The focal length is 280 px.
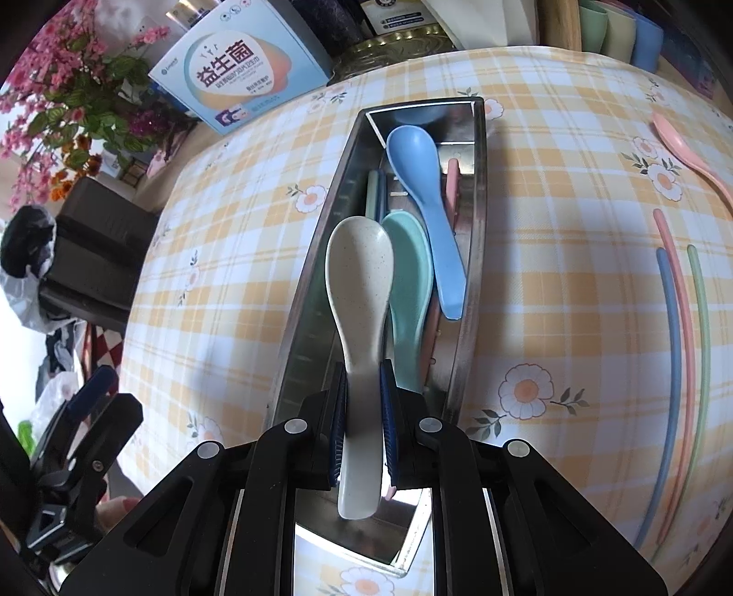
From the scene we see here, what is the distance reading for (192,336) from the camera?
24.9 cm

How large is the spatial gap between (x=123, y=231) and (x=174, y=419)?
1.813 feet

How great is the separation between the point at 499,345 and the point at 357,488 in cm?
10.1

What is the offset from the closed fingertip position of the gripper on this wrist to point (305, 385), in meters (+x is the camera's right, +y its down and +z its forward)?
(-0.033, 0.010, 0.028)

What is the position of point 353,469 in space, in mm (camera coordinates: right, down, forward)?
(-3, 61, 93)

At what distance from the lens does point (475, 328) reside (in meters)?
0.11

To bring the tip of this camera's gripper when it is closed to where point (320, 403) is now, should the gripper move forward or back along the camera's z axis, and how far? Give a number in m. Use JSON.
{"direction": "back", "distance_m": 0.038}

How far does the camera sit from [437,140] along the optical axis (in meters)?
0.19

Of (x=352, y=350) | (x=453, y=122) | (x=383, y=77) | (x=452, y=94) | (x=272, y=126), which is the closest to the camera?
(x=352, y=350)

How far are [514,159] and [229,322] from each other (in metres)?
0.26

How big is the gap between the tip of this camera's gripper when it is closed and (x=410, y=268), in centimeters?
6.6

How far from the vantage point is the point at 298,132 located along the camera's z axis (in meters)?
0.28

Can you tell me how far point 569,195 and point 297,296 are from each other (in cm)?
18.7

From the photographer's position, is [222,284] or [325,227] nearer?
[325,227]

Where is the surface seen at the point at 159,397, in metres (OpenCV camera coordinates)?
(-0.232, 0.107, 0.253)

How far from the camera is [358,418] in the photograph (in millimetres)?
103

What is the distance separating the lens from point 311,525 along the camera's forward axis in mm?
116

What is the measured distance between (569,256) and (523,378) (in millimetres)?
77

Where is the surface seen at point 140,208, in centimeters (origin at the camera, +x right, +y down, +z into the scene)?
(-57.1, -24.8, 53.5)

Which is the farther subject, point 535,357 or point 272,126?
point 272,126

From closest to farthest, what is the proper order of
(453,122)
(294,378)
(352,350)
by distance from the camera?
(352,350) → (294,378) → (453,122)

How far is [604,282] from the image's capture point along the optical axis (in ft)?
0.39

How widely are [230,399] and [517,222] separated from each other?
0.24m

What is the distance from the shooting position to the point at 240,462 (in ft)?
0.22

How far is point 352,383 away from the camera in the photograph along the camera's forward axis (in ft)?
0.36

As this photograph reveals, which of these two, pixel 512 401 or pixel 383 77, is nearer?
pixel 512 401

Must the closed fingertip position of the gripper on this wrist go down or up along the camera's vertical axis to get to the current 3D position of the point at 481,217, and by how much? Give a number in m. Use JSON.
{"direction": "up", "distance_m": 0.078}
